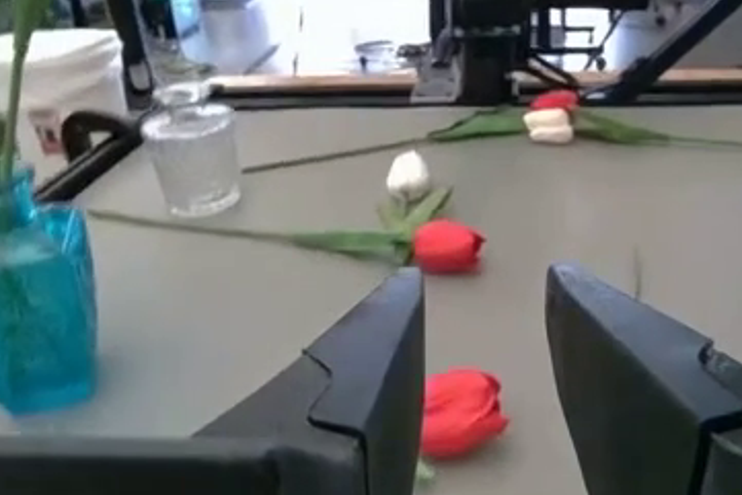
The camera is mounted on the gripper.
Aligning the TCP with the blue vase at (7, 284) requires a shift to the left.
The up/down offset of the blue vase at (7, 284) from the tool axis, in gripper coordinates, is 9 cm down.
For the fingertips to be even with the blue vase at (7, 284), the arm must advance 18 cm.
